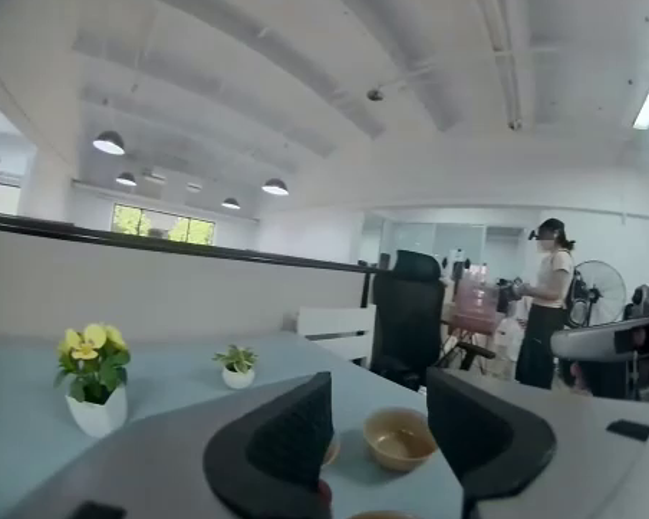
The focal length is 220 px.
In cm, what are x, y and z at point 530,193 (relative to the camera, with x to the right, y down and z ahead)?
(267.5, -92.8, 198.5)

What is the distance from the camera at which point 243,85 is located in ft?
9.722

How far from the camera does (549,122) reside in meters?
1.632

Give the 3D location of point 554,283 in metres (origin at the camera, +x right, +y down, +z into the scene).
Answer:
(1.483, 0.163, 0.908)

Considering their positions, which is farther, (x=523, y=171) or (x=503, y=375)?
(x=523, y=171)

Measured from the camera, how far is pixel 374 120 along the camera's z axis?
137.96 inches

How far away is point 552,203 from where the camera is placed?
1762 mm

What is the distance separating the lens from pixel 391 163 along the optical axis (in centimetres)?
368.1

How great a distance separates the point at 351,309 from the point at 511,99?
3.043 meters

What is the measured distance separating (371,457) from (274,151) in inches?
209.92

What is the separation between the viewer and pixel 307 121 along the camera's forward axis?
3736 millimetres

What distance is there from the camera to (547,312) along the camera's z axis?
925 millimetres

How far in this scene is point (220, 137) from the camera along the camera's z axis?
4.137 meters

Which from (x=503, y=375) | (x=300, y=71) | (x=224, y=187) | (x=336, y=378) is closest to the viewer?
(x=336, y=378)

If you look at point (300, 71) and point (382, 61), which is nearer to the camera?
point (382, 61)

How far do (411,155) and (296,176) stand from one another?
3.188 meters

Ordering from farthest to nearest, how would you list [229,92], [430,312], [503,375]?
1. [229,92]
2. [503,375]
3. [430,312]

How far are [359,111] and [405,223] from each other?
2752 mm

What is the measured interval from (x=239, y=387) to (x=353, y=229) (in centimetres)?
424.7

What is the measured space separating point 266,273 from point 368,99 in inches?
137.71

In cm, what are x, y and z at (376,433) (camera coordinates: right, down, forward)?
(6.7, 27.0, 27.4)

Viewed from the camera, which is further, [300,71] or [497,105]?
[300,71]

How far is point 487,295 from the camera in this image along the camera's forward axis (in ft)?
4.235
